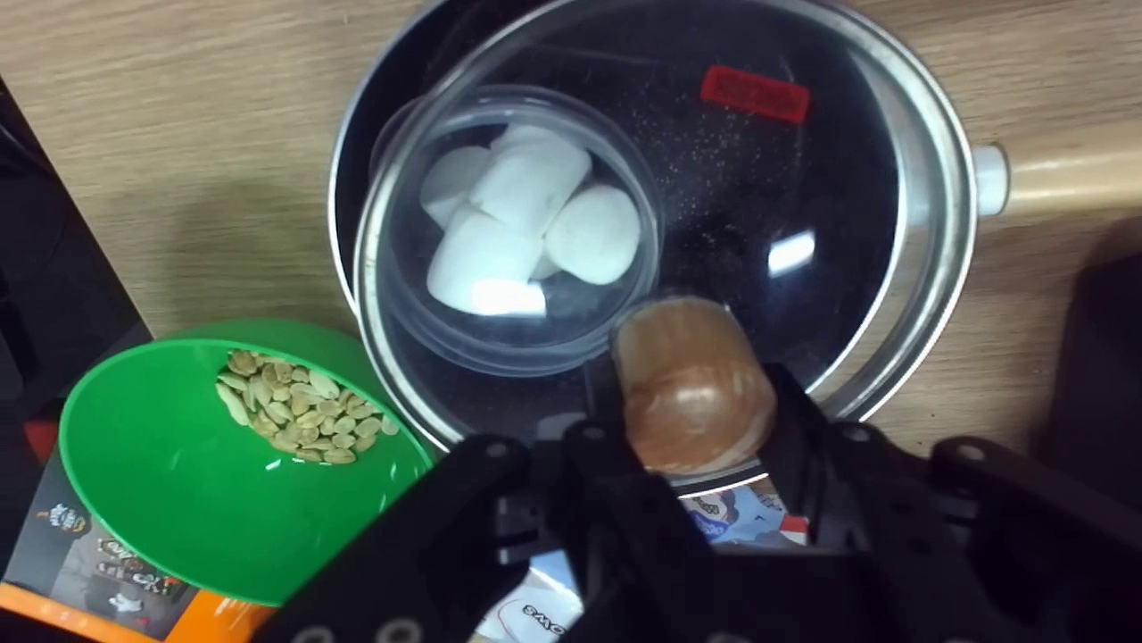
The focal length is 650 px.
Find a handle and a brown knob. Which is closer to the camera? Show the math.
Handle: at (1076, 171), depth: about 18.8 cm
Brown knob: at (698, 406), depth: about 14.8 cm
Compare the depths: 14.8 < 18.8
Answer: brown knob
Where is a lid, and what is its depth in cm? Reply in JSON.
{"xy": [723, 223], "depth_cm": 19.9}
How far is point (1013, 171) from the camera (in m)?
0.18
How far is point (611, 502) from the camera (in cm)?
9.7
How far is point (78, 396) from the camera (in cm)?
24.6
